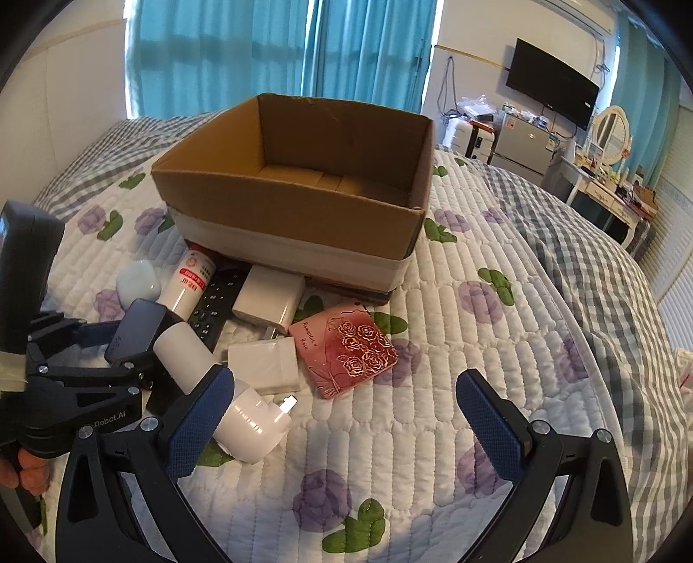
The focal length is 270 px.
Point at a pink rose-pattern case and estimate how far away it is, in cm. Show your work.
Pixel: (344, 351)
Edges: (305, 364), (378, 328)
Size in the image = √((378 − 305)² + (364 − 328)²) = 81 px
Real size ≈ 6.6 cm
Depth = focal length × real size / size in the image = 270 × 6.6 / 81 = 22.0 cm
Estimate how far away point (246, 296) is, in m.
0.212
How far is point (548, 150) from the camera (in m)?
1.152
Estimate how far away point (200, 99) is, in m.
0.904
